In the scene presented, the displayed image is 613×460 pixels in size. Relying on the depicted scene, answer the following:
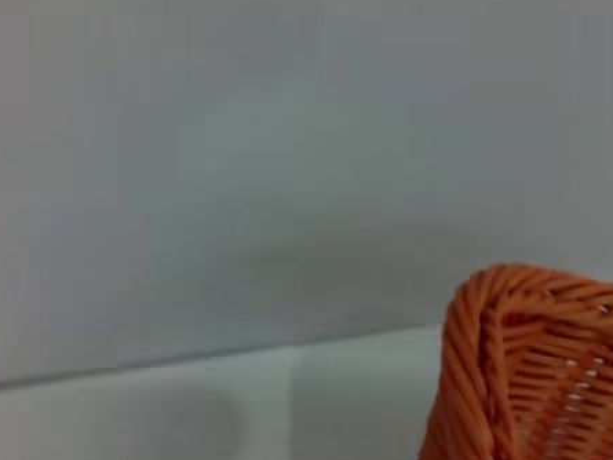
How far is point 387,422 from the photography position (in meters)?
0.33

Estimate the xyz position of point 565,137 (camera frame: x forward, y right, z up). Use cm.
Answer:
(27.4, 8.3, 3.0)

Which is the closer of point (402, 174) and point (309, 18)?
point (309, 18)

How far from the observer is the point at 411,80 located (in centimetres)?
23.2

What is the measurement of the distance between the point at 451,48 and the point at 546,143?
64 millimetres

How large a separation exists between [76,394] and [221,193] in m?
0.11

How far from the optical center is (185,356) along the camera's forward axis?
32.3 cm

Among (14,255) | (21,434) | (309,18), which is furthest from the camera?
(21,434)

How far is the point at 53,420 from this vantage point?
0.30 metres

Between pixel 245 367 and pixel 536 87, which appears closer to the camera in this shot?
pixel 536 87

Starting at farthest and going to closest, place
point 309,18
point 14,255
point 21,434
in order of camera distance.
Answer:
point 21,434, point 14,255, point 309,18

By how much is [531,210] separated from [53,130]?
0.17 metres

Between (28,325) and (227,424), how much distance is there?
0.272ft

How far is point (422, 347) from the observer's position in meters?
0.35

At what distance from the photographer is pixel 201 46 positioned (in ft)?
0.67

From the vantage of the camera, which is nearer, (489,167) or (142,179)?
(142,179)

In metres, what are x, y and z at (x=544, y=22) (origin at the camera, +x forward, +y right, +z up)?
(0.228, 0.063, 0.055)

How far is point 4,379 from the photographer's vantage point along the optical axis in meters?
0.30

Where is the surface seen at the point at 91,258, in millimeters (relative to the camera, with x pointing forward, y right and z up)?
(257, -66, -9)

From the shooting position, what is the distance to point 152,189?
0.24 meters

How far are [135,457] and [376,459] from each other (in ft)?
0.29

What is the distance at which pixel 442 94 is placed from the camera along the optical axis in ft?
0.79

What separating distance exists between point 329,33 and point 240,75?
0.96 inches
